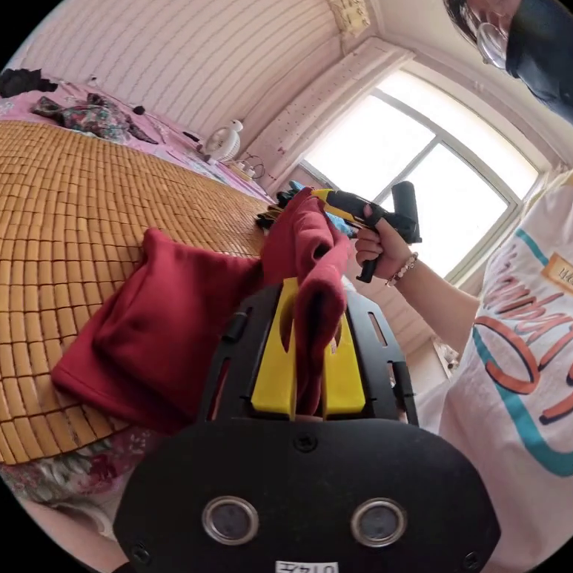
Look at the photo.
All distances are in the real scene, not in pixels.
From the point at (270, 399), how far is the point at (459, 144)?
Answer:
2824 millimeters
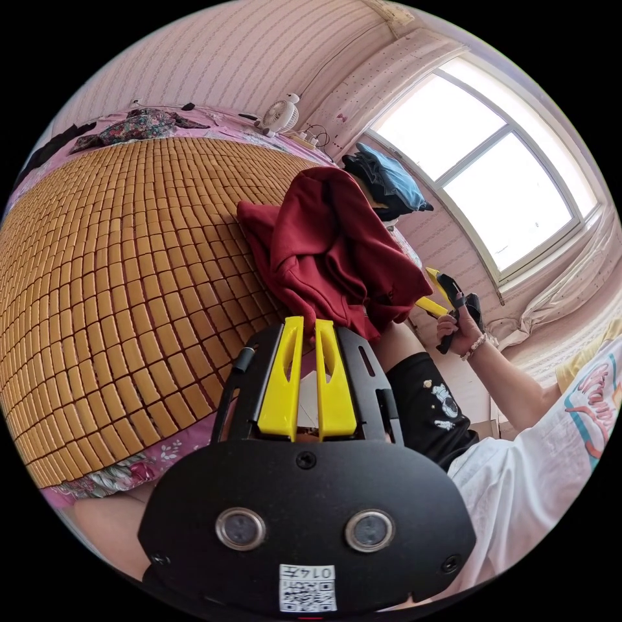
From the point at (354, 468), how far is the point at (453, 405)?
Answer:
369 millimeters
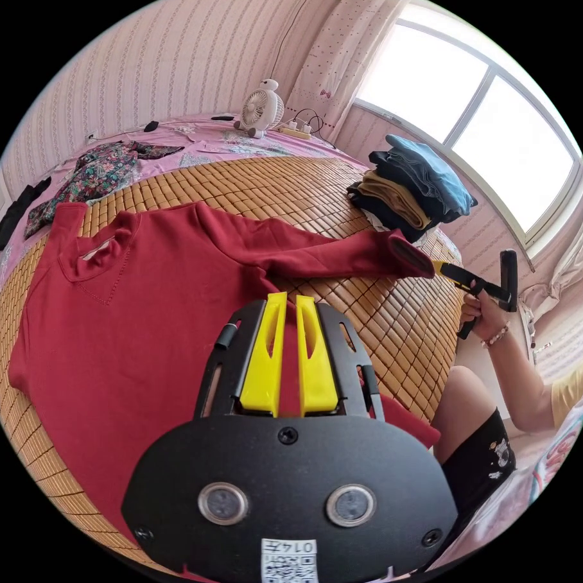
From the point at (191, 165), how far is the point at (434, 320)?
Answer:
838 millimeters
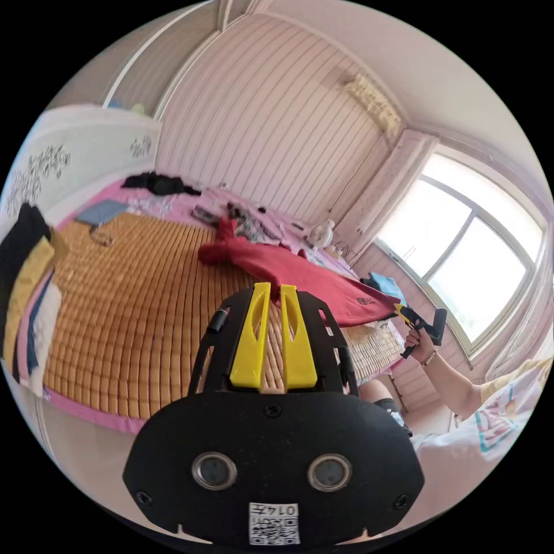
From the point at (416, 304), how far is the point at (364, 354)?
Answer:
1461 millimeters
